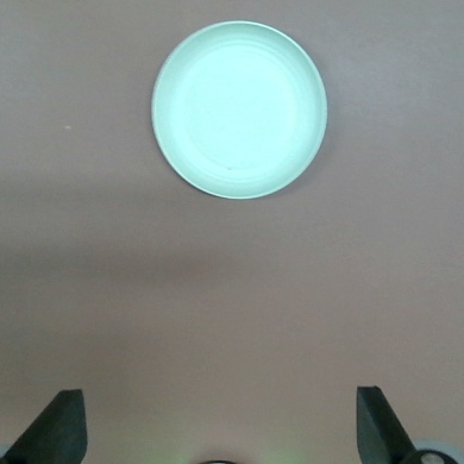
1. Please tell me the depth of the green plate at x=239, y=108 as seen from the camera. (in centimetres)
Roughly 61.6 centimetres.
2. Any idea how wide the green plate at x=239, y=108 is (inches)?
Roughly 9.0 inches.
